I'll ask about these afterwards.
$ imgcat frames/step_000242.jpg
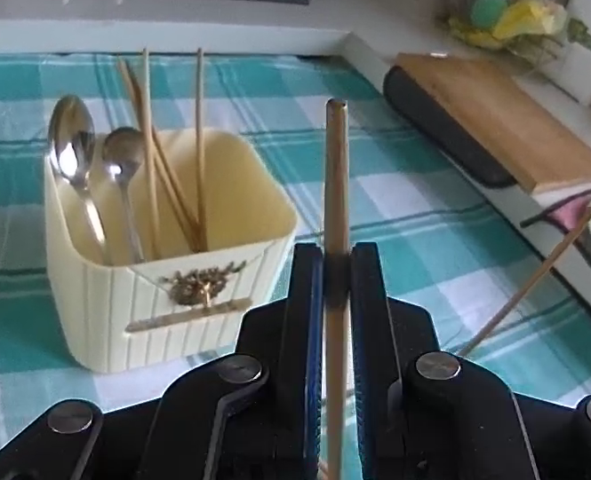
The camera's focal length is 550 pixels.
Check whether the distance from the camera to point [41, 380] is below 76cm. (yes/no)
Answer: Yes
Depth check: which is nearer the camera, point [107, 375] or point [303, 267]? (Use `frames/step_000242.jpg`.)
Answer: Point [303, 267]
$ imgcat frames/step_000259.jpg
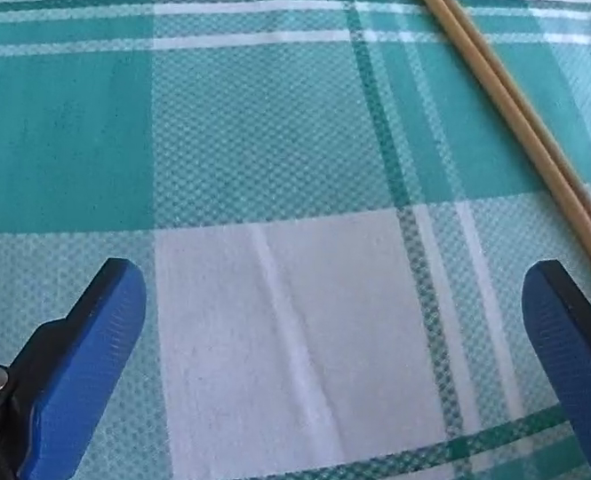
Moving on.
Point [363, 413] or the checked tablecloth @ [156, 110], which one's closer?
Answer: Point [363, 413]
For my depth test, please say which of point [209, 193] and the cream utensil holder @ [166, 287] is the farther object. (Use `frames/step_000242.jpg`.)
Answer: Point [209, 193]
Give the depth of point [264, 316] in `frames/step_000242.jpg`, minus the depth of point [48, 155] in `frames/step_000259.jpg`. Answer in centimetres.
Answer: -6.2cm
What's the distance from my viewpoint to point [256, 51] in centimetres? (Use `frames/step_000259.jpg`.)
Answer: 19.3cm
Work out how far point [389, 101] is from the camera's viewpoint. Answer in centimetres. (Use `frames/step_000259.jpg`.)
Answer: 19.3cm
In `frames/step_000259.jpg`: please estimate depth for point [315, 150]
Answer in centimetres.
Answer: 18.0cm
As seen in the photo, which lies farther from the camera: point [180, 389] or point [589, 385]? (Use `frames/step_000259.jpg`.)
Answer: Point [180, 389]
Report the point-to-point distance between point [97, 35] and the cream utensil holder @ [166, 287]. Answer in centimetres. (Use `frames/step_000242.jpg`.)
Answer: 46.4cm
